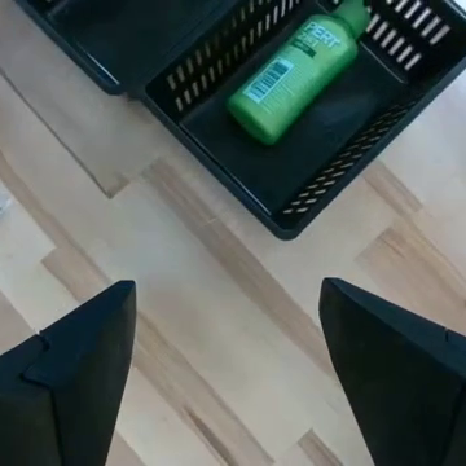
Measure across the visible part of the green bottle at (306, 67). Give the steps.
Real span: about 3.5 cm
Edges: (284, 45), (326, 87)
Span in the image = sqrt((326 - 284)^2 + (87 - 45)^2) = 59 px
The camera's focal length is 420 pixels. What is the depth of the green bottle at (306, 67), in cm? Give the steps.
Depth = focal length * real span / span in the image = 420 * 3.5 / 59 = 24.9 cm
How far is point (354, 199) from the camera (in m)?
0.27
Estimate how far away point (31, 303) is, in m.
0.27
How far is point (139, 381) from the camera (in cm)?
26.9
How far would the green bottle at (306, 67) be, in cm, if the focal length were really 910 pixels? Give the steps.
Depth = focal length * real span / span in the image = 910 * 3.5 / 59 = 54.0 cm
